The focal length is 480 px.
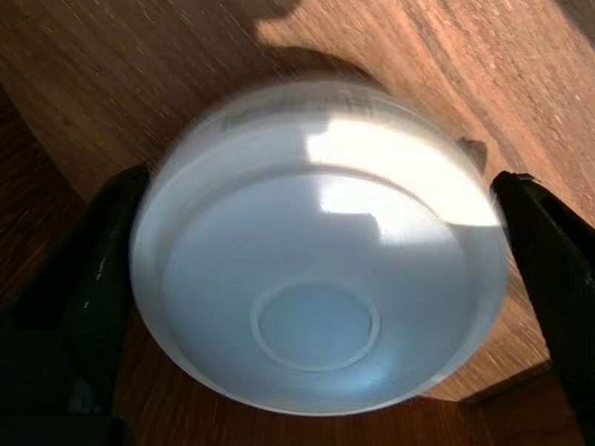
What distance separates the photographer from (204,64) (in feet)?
0.489

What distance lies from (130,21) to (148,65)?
1.4cm

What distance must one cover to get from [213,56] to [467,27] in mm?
77

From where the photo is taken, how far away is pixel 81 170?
177 mm

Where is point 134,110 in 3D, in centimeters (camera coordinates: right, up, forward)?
(-5.7, 3.9, 16.1)

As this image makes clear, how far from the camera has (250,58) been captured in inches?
5.81

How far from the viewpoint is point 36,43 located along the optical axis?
15.0cm

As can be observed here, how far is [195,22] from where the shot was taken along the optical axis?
0.465 ft

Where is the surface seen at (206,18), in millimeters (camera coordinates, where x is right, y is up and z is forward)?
(-28, 62, 141)

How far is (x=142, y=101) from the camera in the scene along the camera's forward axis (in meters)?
0.158

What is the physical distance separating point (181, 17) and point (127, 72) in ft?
0.089

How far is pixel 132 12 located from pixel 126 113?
0.034m

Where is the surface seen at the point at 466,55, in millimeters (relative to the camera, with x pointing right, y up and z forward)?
(50, 50, 142)

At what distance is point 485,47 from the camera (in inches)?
5.53

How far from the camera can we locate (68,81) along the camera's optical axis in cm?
15.6

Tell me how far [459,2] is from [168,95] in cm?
9.4

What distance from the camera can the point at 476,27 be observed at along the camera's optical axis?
138 millimetres
